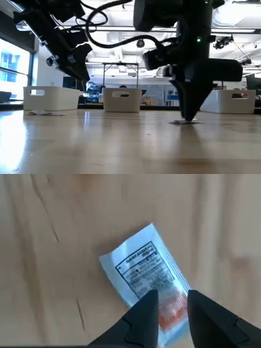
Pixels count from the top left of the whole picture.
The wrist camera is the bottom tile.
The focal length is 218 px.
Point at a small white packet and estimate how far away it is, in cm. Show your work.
Pixel: (140, 264)
Opposite edges: (128, 305), (180, 270)
Size in the image = sqrt((180 - 128)**2 + (305 - 270)**2) = 63 px
Real size ~ 3.3 cm
Depth = focal length * real size / size in the image = 218 * 3.3 / 63 = 11.4 cm
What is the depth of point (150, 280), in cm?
11.3
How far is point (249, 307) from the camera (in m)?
0.133
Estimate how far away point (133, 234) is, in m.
0.105
